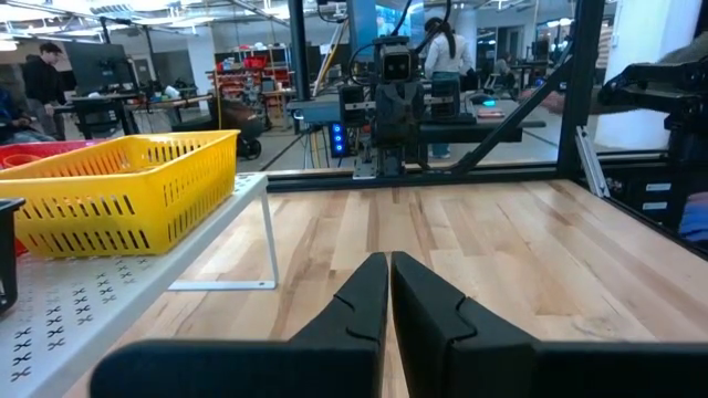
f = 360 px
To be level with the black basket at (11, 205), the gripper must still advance 0.060 metres.
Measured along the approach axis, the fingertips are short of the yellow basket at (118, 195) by 0.091 metres.
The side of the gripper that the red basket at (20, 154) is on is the left.
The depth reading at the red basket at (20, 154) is 0.333 metres.
